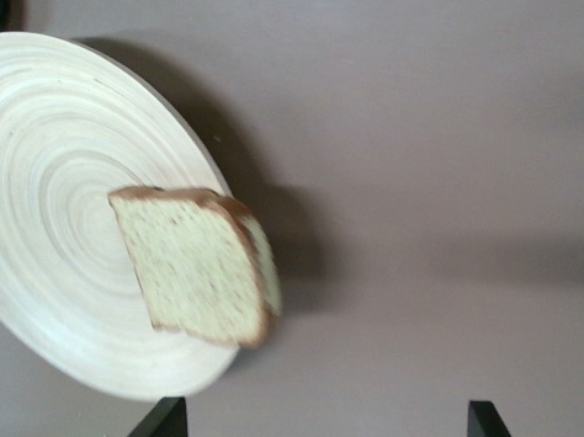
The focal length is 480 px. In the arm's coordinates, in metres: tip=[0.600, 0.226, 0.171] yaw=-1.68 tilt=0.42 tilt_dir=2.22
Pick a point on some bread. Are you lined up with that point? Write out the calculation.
Bread: pixel (196, 244)
Where the gripper would land: (427, 225)
Gap right in the image ≈ -0.142 m
Gap up in the image ≈ -0.008 m
Image right, in the arm's axes = (cos(yaw), sin(yaw)) = (cos(-1.68), sin(-1.68)) = (-0.109, -0.994)
Image up, in the arm's axes = (-sin(yaw), cos(yaw)) = (0.994, -0.109)
Move = gap right * image right + gap up * image up = -0.142 * (-0.109, -0.994) + (-0.008) * (0.994, -0.109) = (0.008, 0.142) m
New position = tip + move = (0.600, 0.226) + (0.008, 0.142) = (0.608, 0.368) m
Length of the move = sqrt(0.008^2 + 0.142^2) = 0.142 m
Lined up (within 0.02 m)? 0.142 >= 0.02, so no
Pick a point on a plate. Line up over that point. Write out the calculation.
Plate: pixel (65, 127)
Where the gripper would land: (427, 225)
Gap right in the image ≈ -0.272 m
Gap up in the image ≈ 0.057 m
Image right, in the arm's axes = (cos(yaw), sin(yaw)) = (cos(-1.68), sin(-1.68)) = (-0.109, -0.994)
Image up, in the arm's axes = (-sin(yaw), cos(yaw)) = (0.994, -0.109)
Move = gap right * image right + gap up * image up = -0.272 * (-0.109, -0.994) + 0.057 * (0.994, -0.109) = (0.086, 0.264) m
New position = tip + move = (0.600, 0.226) + (0.086, 0.264) = (0.686, 0.490) m
Length of the move = sqrt(0.086^2 + 0.264^2) = 0.278 m
Lined up before moving (within 0.02 m)? 0.278 >= 0.02, so no
